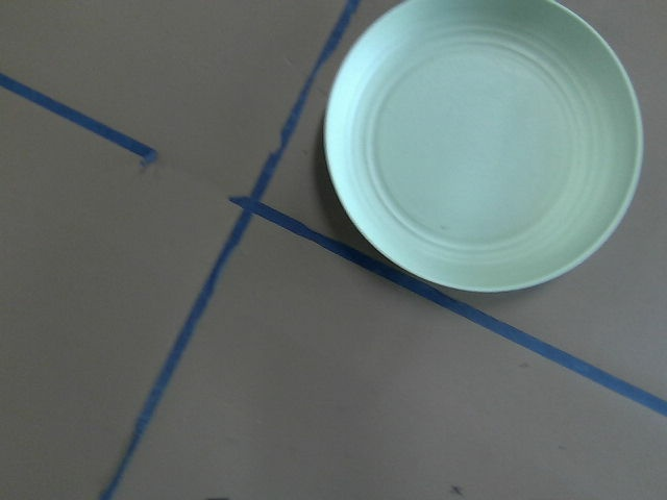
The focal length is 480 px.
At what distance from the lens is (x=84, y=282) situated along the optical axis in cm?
39.7

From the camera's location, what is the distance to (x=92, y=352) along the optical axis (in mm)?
393

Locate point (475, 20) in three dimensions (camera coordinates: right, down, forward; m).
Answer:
(0.111, -0.179, 0.378)

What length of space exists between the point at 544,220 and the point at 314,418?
23.4 cm

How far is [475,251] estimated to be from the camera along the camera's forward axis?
14.41 inches

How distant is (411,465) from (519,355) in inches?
4.67

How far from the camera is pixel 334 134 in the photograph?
36.7cm

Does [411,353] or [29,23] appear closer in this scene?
[411,353]

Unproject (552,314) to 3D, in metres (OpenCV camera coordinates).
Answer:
(0.168, 0.051, 0.371)

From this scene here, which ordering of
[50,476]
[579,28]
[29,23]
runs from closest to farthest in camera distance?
[579,28], [50,476], [29,23]

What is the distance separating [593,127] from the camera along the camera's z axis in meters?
0.36

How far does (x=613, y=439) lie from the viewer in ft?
1.19

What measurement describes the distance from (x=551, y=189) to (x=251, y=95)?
9.84 inches

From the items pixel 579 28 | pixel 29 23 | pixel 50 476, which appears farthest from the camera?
pixel 29 23

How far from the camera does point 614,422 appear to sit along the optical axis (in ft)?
1.19

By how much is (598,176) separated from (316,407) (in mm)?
277

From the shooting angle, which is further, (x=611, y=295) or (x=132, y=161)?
(x=132, y=161)

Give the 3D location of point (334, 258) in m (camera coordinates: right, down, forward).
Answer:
(-0.001, 0.008, 0.385)

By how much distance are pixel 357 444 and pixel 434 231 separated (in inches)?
6.90

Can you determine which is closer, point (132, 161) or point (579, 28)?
point (579, 28)

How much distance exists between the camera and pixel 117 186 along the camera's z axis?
401 millimetres

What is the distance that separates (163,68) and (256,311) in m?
0.22

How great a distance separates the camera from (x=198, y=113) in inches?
15.76
